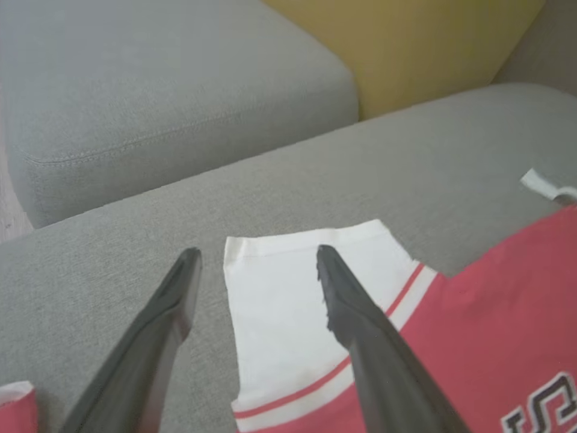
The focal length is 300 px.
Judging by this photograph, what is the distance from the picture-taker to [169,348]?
69 millimetres

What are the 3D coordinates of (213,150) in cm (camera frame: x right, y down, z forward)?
(-10.5, -9.4, 41.1)

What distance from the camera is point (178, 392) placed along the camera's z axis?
0.519ft

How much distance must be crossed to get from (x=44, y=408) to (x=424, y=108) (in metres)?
0.497

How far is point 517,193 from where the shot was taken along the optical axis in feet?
0.995

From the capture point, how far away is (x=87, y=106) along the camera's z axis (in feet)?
1.161

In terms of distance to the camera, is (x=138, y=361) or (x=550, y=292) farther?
(x=550, y=292)

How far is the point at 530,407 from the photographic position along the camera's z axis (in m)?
0.178

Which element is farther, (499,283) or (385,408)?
(499,283)

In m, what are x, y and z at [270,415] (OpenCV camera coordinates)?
(-0.010, 0.112, 0.158)

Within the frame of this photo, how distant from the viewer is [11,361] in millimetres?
156

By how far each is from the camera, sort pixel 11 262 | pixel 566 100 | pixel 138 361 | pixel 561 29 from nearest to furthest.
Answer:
pixel 138 361
pixel 11 262
pixel 566 100
pixel 561 29

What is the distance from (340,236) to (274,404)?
0.428 ft

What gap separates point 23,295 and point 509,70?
34.75 inches

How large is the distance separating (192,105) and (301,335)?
1.103 feet

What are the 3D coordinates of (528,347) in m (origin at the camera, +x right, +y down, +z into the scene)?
(0.157, 0.086, 0.198)

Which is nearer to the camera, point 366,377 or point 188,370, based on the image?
point 366,377

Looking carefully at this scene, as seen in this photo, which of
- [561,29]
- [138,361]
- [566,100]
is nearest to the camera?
[138,361]

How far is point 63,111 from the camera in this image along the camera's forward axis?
34.6cm

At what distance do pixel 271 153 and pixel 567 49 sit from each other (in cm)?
63.2

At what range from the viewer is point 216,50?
45.6 centimetres

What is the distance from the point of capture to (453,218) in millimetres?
270

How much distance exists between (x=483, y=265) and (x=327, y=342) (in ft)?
0.431
